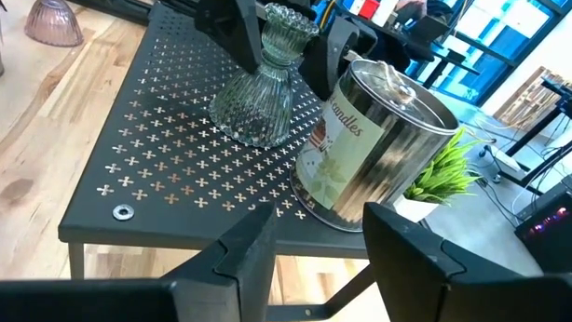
point [78, 48] depth from viewpoint:
46.4 centimeters
d(point [6, 150], the scented-candle tin at pixel [365, 152]):
34.6 centimeters
the scented-candle tin at pixel [365, 152] depth:
16.8 centimeters
farthest of point [243, 248] and point [183, 206]:
Point [183, 206]
point [245, 172] vs point [6, 150] closest:
Point [245, 172]
nearer to lens (point [320, 203] / point [512, 27]):
Point [320, 203]
